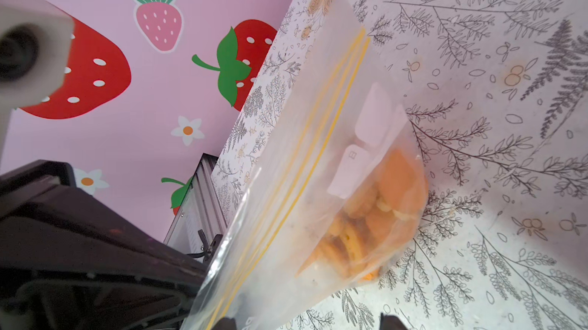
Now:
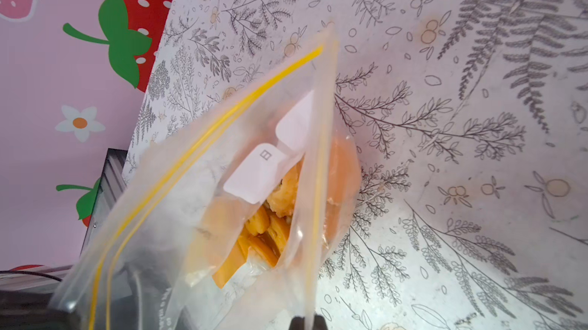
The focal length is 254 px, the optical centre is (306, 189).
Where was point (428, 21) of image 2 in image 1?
[513, 66]
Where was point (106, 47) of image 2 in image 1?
[217, 73]
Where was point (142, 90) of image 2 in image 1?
[238, 108]
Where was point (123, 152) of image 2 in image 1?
[214, 157]
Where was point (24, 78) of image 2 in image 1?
[160, 93]
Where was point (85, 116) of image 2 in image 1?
[193, 125]
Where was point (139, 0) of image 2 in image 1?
[247, 38]
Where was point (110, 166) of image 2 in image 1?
[201, 168]
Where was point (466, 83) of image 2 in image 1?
[549, 123]
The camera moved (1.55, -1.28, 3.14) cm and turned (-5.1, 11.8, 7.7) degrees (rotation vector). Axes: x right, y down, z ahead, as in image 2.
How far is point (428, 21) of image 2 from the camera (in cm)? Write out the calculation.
Match in image 1: (513, 66)
Lens distortion: small, but non-square pixels can throw off triangulation
Estimated depth: about 16.1 cm
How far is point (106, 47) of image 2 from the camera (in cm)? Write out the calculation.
Match in image 1: (217, 73)
Lens distortion: small, but non-square pixels can throw off triangulation
Estimated depth: about 39.9 cm
